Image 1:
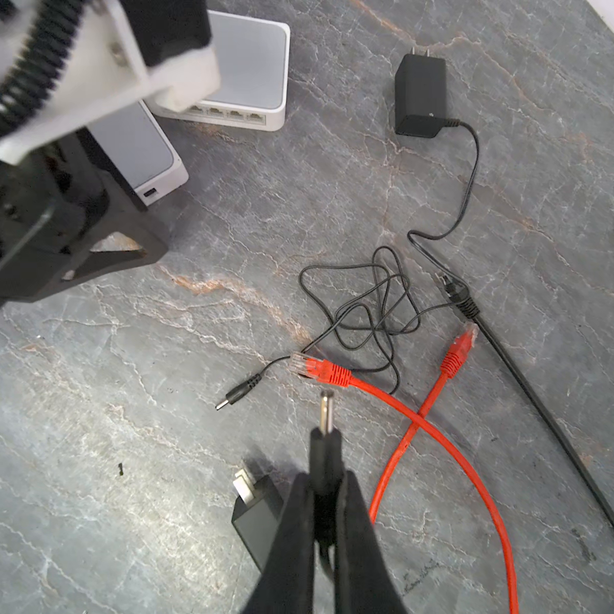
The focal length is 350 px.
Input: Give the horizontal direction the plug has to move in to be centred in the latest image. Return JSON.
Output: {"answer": "left"}
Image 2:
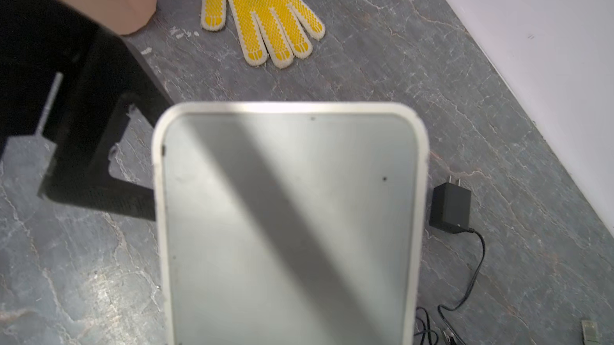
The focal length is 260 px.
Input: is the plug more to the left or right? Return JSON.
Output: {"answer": "right"}
